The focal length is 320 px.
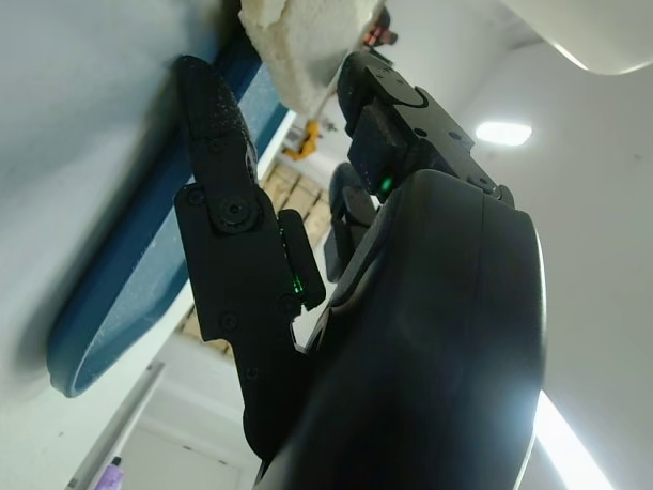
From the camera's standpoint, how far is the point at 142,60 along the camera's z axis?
74 millimetres

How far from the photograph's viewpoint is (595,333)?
2349 mm

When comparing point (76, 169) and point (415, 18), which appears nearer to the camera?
point (76, 169)

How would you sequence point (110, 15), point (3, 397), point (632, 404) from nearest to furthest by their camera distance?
point (110, 15)
point (3, 397)
point (632, 404)

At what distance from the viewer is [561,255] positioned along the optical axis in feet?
8.88

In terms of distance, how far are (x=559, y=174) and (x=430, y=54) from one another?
2.29m

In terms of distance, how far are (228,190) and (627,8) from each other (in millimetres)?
207

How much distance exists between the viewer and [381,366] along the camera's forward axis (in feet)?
0.17

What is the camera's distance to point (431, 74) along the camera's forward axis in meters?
4.23

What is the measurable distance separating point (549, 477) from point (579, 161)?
2.49m

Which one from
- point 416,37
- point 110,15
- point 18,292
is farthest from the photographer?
point 416,37

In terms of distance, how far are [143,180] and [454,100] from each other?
5.04 m

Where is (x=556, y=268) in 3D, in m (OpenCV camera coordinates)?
(1.894, 0.190, 2.710)

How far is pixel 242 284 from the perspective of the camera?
7.3 centimetres

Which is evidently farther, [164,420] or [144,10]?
[164,420]

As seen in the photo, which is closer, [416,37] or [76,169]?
[76,169]

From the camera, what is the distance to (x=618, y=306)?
229.5 cm

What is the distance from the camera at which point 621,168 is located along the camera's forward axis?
100.89 inches

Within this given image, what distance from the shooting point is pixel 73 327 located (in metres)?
0.10

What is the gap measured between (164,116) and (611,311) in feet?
10.11

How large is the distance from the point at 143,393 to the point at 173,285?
5.287ft

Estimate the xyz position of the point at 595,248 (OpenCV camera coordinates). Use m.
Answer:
(2.074, 0.029, 2.526)

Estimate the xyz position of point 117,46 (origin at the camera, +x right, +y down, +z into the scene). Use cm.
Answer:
(-4.3, -4.1, 6.3)
